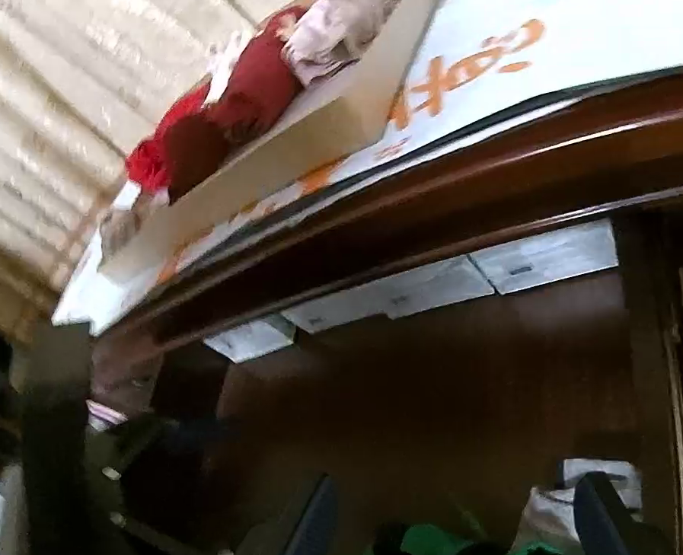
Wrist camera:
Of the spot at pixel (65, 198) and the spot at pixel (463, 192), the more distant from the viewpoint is the spot at pixel (65, 198).
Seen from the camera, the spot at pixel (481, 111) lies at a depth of 16 cm.
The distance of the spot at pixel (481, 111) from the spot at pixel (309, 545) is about 15 cm.
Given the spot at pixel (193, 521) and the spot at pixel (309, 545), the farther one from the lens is the spot at pixel (193, 521).
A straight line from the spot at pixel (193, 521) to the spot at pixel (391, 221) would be 36 cm long.
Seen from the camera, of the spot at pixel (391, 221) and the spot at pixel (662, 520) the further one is the spot at pixel (391, 221).
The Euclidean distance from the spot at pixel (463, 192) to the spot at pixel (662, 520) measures 15 cm.
